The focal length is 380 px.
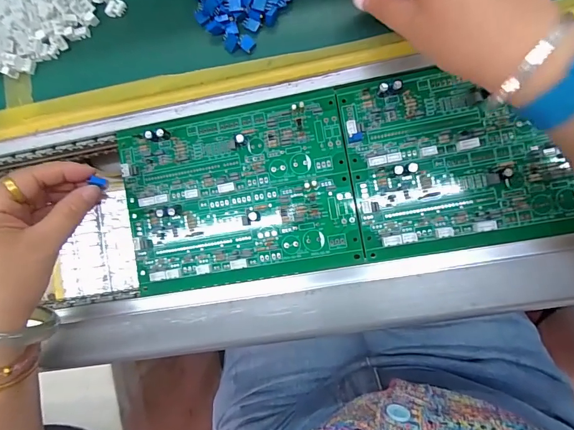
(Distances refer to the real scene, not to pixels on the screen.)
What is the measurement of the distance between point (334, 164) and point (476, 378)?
27.1cm

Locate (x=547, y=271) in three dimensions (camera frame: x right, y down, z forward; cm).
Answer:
(18.0, 3.9, 28.1)

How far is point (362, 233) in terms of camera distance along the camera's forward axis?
297 millimetres

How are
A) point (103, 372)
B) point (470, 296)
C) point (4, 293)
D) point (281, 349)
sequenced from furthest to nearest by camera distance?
1. point (103, 372)
2. point (281, 349)
3. point (470, 296)
4. point (4, 293)

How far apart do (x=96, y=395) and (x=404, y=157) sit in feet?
1.632

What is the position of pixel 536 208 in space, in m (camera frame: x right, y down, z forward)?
(0.178, -0.005, 0.291)

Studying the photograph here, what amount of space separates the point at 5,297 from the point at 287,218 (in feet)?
0.643

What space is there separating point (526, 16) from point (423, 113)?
0.332 ft

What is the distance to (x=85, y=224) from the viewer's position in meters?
0.399

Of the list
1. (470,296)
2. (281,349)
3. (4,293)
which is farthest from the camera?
(281,349)

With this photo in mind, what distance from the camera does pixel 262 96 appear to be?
299 millimetres

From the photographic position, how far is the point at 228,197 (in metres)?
0.302

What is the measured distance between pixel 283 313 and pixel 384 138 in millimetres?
153

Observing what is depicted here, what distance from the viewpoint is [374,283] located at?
11.12 inches

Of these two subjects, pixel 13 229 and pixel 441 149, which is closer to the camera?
pixel 13 229

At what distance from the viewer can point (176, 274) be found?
300 millimetres

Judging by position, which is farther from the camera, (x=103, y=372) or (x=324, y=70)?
(x=103, y=372)

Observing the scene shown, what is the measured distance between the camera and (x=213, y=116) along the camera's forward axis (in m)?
0.304

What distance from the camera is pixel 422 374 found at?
409mm

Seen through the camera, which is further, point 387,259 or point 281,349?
point 281,349

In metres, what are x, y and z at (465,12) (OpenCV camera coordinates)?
(0.090, -0.103, 0.203)

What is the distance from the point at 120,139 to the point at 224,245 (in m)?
0.122

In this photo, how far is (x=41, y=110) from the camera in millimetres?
290
